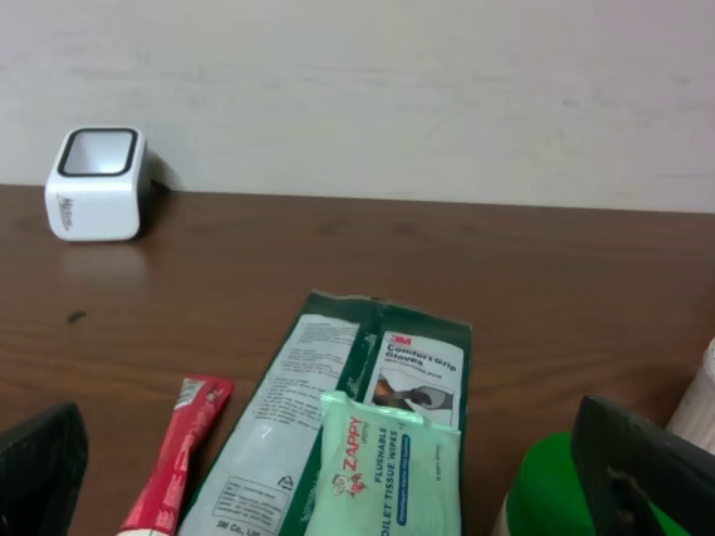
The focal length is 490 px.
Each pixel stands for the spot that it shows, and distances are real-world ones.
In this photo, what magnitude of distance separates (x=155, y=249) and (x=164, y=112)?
0.617 feet

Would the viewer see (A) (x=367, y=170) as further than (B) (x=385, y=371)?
Yes

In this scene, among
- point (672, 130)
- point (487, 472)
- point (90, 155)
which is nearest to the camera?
point (487, 472)

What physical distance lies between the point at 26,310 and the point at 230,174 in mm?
292

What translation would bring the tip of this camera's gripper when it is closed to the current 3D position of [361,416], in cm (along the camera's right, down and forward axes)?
(0.9, 4.6, 16.8)

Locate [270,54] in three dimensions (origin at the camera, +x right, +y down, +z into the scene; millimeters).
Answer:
(-96, -236, 525)

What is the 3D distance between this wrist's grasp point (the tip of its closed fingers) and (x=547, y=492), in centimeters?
12.7

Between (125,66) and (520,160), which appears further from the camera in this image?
(520,160)

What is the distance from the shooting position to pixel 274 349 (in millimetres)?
358

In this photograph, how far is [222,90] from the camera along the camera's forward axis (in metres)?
0.54

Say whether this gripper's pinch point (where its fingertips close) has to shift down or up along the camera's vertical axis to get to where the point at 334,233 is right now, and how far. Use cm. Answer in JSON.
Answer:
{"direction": "up", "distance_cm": 7.2}

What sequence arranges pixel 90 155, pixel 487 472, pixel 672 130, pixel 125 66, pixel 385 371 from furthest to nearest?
pixel 672 130 → pixel 125 66 → pixel 90 155 → pixel 385 371 → pixel 487 472

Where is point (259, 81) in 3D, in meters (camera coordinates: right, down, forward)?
(-0.111, -0.212, 0.538)

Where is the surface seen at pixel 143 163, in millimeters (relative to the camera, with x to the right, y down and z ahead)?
(-225, -111, 492)

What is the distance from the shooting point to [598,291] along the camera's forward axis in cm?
46.5

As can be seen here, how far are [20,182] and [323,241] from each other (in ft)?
1.38

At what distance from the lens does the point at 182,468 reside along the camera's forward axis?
24.8 cm

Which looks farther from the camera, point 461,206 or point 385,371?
point 461,206

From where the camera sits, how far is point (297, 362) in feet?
1.09

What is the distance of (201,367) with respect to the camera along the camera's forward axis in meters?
0.34

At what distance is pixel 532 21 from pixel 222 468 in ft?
1.70

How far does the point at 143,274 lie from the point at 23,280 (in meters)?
0.10

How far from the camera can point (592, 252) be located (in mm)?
528

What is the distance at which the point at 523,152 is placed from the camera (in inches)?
23.35

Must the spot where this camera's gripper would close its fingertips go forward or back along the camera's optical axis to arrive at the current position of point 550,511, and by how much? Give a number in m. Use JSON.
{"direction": "forward", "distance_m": 0.084}

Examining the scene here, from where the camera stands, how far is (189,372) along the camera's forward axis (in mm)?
331

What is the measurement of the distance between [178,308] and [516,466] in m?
0.27
